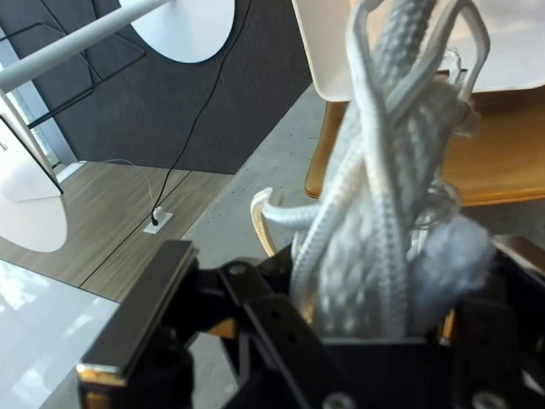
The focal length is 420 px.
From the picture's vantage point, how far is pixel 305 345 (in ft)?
0.29

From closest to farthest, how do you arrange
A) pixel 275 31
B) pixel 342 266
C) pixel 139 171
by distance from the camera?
pixel 342 266 < pixel 275 31 < pixel 139 171

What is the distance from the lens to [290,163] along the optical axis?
3.197ft

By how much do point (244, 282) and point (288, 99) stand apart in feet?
5.45

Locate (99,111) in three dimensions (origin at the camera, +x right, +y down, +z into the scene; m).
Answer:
(-0.990, -0.535, 2.320)

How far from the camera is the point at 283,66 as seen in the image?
163.3 centimetres

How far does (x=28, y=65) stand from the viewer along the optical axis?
1.07 metres

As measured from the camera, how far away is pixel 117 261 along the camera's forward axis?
1.84 metres

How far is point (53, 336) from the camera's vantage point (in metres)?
1.60

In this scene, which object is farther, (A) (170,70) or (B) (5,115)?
(A) (170,70)

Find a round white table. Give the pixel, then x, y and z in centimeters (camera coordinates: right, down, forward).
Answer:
(20, 211), at (-61.7, 1.6, 97.9)

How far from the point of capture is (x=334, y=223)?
0.417ft

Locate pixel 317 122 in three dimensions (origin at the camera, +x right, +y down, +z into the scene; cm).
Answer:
(11.3, -20.7, 106.6)

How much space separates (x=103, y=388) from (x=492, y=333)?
0.273ft

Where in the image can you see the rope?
(356, 272)

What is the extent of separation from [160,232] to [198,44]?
0.85 meters

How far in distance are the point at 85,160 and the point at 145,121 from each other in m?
0.76

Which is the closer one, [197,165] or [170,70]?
[170,70]

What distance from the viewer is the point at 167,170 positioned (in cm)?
232.3
